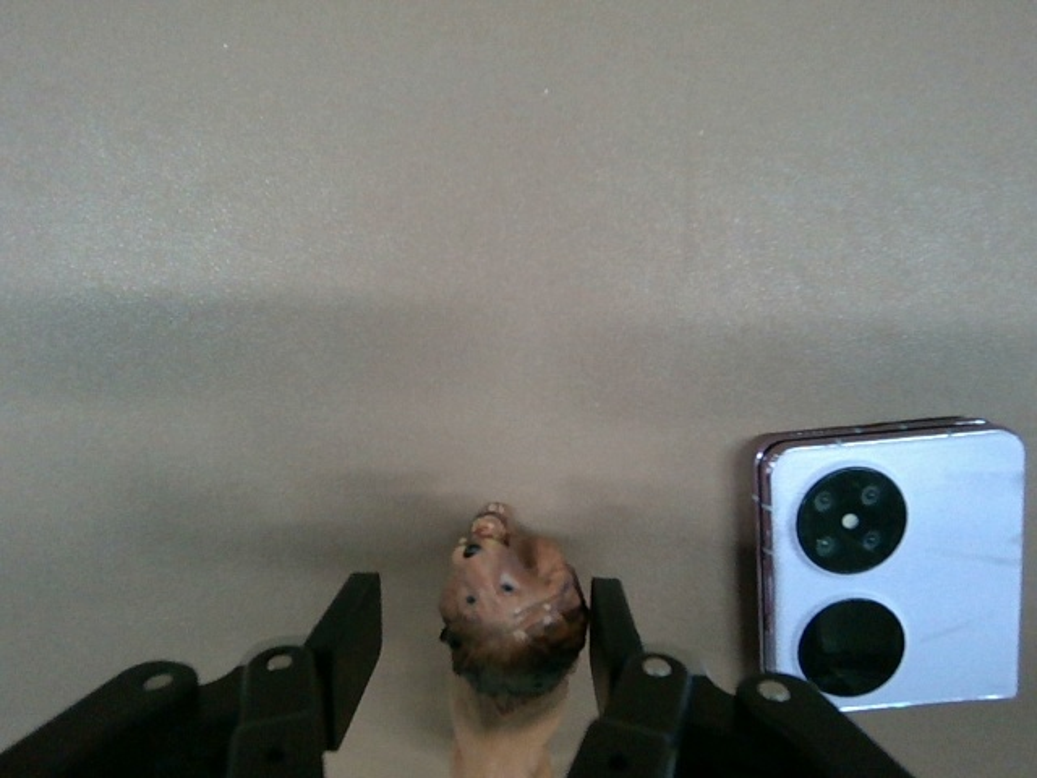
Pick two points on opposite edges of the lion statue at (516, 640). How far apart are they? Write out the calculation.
Actual size ≈ 3.1 cm
Edge pixels: (441, 640), (585, 640)
Size in the image = 585 − 441 = 144 px
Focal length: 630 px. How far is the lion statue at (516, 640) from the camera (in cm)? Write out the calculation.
Distance from the camera = focal length × actual size ÷ size in the image = 630 × 3.1 ÷ 144 = 13.6 cm
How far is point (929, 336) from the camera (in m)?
0.183
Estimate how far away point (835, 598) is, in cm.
17.8
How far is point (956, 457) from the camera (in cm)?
17.2
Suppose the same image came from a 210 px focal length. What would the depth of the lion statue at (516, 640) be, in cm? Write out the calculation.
Distance from the camera = focal length × actual size ÷ size in the image = 210 × 3.1 ÷ 144 = 4.5 cm
